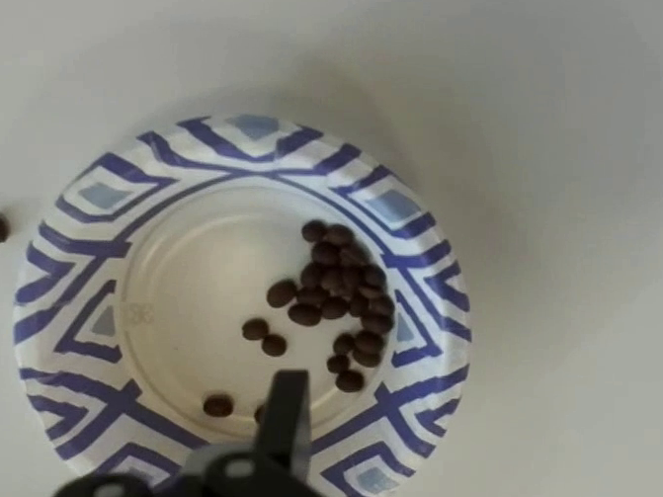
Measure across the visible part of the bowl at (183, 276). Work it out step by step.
True span ~ 14.8 cm
Opposite edges: (19, 279), (468, 322)
Span in the image = sqrt((468 - 19)**2 + (322 - 279)**2) = 451 px
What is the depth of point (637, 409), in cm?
30.9
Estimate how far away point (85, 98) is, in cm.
24.9
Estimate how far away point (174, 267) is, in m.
0.27
